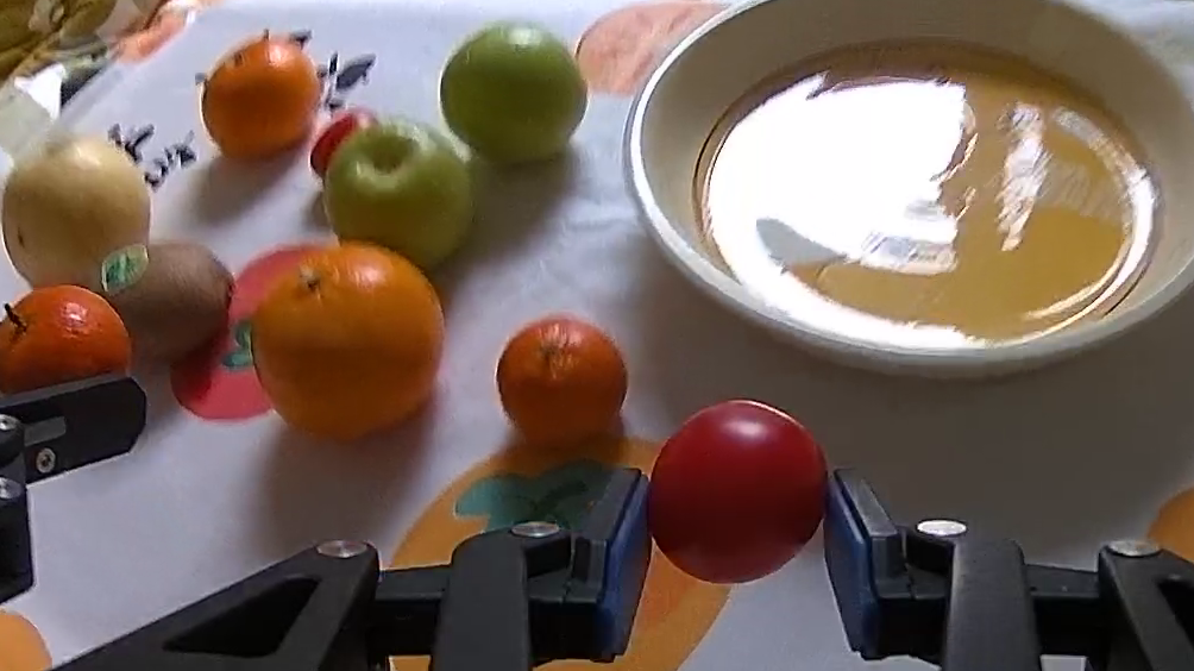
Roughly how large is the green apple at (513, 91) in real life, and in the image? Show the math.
Physical size ≈ 5.1 cm
Edge pixels: (478, 151), (548, 32)
Size in the image = sqrt((548 - 478)^2 + (151 - 32)^2) = 138 px
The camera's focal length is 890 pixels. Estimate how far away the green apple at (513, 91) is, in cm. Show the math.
Depth = focal length * physical size / size in the image = 890 * 5.1 / 138 = 32.9 cm
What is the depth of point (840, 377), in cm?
25.8
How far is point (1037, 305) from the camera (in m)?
0.260
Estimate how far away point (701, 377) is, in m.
0.263
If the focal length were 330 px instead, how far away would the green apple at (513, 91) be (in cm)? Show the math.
Depth = focal length * physical size / size in the image = 330 * 5.1 / 138 = 12.2 cm
